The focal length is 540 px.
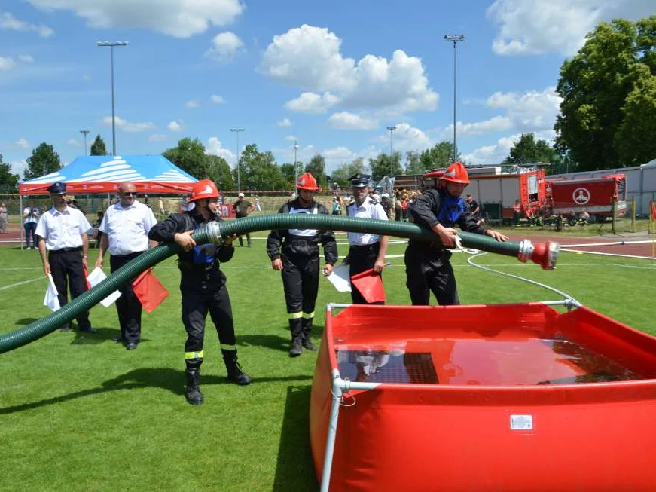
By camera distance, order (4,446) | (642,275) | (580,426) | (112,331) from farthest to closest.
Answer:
(642,275) > (112,331) > (4,446) > (580,426)

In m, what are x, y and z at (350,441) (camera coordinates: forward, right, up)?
(2.64, 0.11, -0.96)

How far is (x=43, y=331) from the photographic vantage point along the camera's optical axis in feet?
14.4

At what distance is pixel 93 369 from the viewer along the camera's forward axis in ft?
19.1

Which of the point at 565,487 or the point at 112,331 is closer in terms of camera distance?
the point at 565,487

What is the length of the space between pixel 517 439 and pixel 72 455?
10.1ft

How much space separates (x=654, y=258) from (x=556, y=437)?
13625 millimetres

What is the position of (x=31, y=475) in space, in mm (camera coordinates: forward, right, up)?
(3603, -1967, -1518)

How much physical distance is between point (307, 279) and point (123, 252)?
235 centimetres

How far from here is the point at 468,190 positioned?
33.3m

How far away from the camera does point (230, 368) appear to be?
5.28 metres

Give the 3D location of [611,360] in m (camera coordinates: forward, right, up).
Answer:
(4.03, 2.13, -0.86)

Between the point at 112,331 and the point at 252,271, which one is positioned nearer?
the point at 112,331

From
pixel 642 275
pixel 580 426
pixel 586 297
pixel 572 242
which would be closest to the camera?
pixel 580 426

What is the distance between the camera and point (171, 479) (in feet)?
11.5

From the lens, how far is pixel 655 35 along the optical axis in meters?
39.2

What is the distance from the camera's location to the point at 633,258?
562 inches

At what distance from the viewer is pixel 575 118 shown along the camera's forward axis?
42321mm

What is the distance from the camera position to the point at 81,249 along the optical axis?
7444mm

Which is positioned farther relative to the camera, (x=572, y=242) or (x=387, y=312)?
(x=572, y=242)

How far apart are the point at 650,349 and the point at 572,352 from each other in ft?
2.54

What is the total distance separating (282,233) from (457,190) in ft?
7.13

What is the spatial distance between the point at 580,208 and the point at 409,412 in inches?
1020
